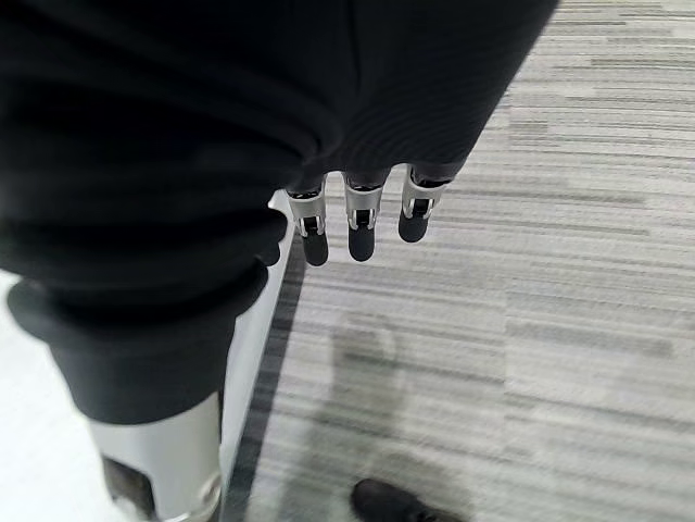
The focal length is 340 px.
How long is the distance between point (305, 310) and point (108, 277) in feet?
1.938

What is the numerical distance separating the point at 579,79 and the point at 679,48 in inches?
11.62

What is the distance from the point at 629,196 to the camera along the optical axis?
0.657 metres

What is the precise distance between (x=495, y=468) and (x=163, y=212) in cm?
62.2

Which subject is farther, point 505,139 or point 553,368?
point 505,139

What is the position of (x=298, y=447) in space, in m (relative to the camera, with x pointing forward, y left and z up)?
(0.559, 0.053, -0.275)

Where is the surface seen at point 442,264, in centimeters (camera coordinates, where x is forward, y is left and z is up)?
(65.3, -21.3, 2.5)

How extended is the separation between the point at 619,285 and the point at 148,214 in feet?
2.506

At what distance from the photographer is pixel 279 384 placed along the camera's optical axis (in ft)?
1.958

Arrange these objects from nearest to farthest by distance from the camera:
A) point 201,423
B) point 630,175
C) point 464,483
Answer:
point 201,423 < point 464,483 < point 630,175

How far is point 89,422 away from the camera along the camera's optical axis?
2.45 inches

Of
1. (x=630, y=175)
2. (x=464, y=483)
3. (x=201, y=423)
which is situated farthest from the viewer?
(x=630, y=175)

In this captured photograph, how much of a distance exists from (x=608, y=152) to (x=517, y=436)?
607mm

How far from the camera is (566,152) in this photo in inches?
28.90

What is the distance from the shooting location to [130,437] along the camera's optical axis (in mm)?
63

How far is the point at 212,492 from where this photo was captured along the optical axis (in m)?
0.087

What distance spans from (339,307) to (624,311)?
0.485 m

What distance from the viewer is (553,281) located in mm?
618

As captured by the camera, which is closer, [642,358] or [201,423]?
[201,423]

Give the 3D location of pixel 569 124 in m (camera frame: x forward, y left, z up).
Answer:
(0.773, -0.537, 0.344)

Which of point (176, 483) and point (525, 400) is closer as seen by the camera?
point (176, 483)

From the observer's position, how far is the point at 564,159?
0.725 meters

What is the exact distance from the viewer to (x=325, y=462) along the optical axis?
54.8 centimetres
